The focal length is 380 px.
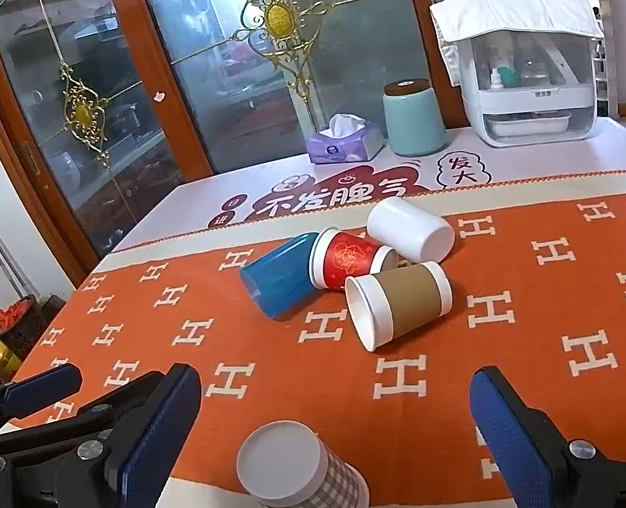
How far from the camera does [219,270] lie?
1.854 feet

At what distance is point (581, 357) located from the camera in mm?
263

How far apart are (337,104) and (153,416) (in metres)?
0.896

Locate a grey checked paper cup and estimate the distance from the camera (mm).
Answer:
[303, 484], 183 mm

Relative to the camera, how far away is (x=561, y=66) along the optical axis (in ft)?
1.697

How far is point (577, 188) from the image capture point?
461 mm

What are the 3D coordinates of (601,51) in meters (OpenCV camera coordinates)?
(2.727, -1.998, 2.502)

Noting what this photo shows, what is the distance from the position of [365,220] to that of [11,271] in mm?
1694

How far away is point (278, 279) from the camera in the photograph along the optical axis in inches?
16.35

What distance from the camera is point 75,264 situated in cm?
134.9

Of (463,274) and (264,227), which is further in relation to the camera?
(264,227)

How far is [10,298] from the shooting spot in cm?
134.1

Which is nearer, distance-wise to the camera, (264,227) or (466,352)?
(466,352)

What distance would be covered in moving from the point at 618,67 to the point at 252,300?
4.201m

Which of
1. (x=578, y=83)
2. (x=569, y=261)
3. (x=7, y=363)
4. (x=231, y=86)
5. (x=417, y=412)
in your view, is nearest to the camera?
(x=417, y=412)

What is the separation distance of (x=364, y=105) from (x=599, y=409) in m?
0.813

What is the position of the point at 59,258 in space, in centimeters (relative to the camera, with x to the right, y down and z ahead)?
(-104.0, 0.8, 131.8)

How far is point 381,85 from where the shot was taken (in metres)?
0.827
